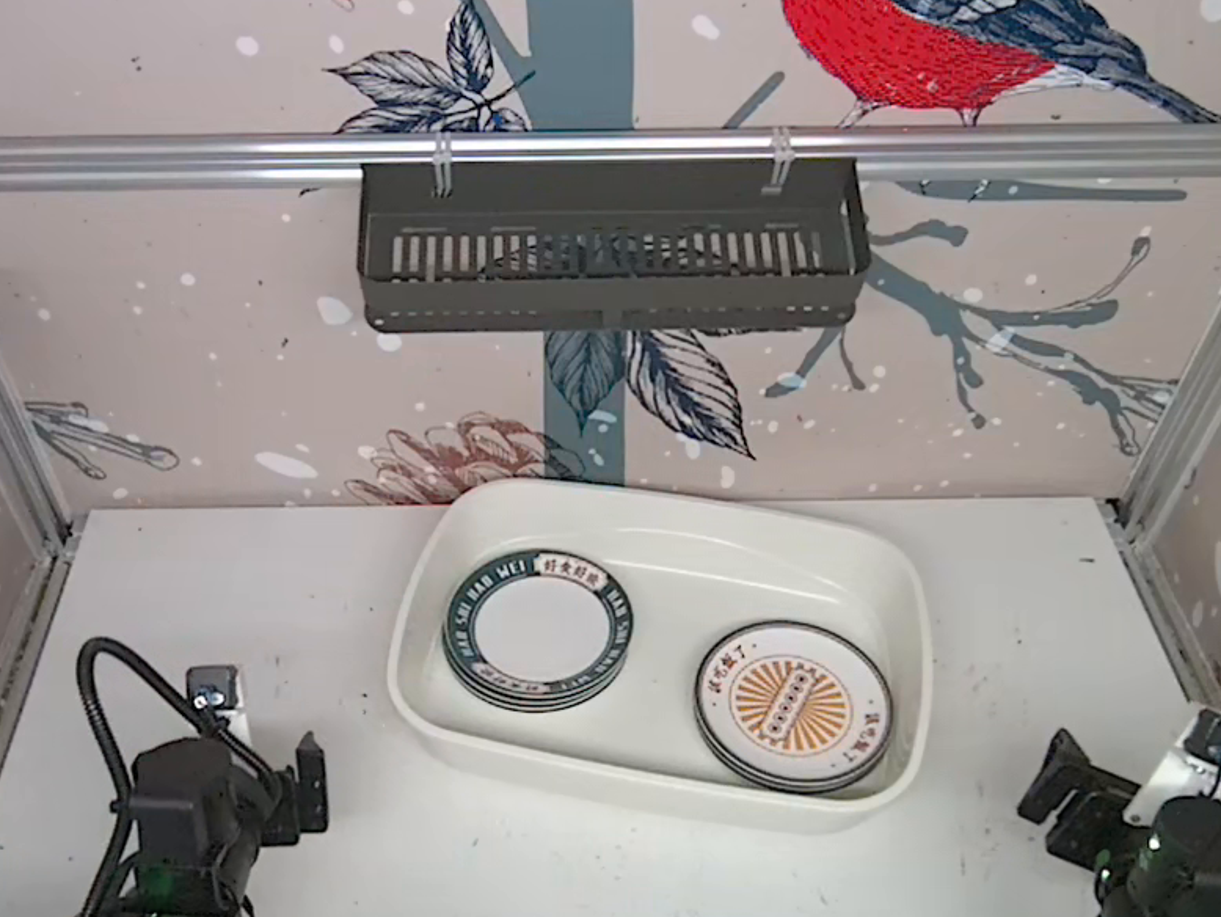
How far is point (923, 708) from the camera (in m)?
0.97
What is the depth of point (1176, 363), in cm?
113.2
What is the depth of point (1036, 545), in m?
1.21
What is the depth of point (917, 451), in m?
1.23
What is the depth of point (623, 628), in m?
1.09
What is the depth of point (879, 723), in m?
1.03
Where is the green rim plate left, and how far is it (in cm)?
(540, 628), 110.6 cm
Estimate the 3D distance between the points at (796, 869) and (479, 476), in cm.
53.9
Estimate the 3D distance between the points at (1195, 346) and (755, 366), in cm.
42.2
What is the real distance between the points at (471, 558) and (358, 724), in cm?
21.0
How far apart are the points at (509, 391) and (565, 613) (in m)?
0.24
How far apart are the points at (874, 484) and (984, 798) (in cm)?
39.0
